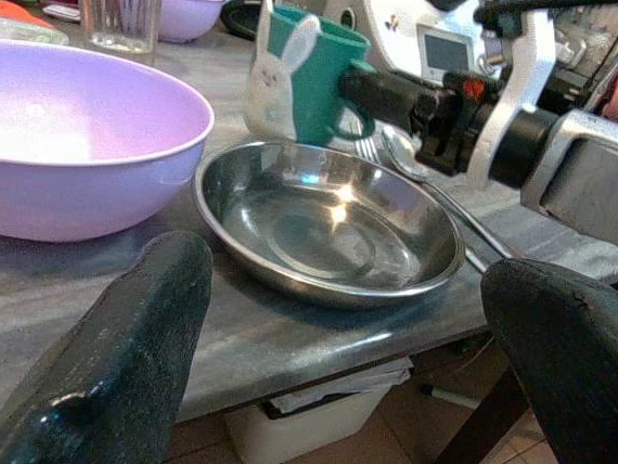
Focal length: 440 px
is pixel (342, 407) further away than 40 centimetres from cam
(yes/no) yes
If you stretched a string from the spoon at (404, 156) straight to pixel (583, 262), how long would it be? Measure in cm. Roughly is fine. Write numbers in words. seventeen centimetres
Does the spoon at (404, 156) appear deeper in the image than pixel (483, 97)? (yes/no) yes
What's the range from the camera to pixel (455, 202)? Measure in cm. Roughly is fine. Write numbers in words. thirty-six centimetres
